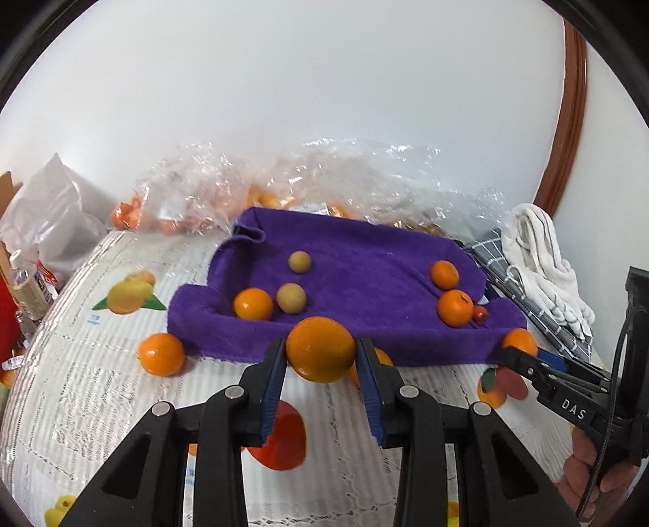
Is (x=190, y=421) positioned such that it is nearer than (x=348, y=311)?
Yes

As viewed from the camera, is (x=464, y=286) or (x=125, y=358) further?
(x=464, y=286)

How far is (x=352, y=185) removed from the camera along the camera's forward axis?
0.38 metres

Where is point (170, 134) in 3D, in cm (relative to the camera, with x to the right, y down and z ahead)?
(-26.0, -25.4, 31.7)

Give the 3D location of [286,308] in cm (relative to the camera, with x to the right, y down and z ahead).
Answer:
(-3.0, 2.3, 21.4)

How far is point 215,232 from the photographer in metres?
0.32

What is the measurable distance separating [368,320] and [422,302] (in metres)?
0.09

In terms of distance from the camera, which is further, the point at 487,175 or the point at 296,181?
the point at 487,175

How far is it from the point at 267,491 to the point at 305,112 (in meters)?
0.46

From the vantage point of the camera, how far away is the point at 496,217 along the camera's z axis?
1.113ft

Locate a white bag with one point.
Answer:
(53, 227)

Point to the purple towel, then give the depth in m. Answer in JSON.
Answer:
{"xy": [365, 260], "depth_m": 0.325}

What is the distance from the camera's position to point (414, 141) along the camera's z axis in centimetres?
38.2

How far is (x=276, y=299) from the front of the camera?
233 millimetres

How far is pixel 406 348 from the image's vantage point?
7.41 inches

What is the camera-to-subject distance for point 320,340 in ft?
0.35

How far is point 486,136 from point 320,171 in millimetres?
376

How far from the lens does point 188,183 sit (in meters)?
0.28

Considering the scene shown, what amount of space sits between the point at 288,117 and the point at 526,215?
1.522 ft
